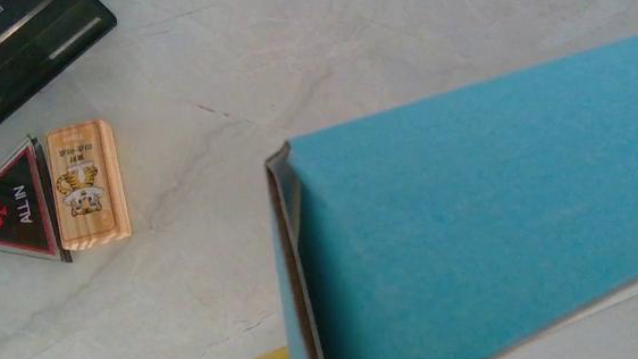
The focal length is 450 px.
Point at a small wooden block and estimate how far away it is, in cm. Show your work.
Pixel: (82, 150)
Edges: (74, 124), (98, 244)
Apparent span = √((98 - 74)² + (244 - 124)²) = 122 px
Physical span ≈ 6.1 cm
Depth = focal length · physical span / apparent span = 450 · 6.1 / 122 = 22.5 cm
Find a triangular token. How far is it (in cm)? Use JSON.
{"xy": [8, 215], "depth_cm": 21.8}
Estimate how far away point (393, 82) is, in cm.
24.1
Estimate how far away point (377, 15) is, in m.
0.248
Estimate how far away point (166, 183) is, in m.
0.230
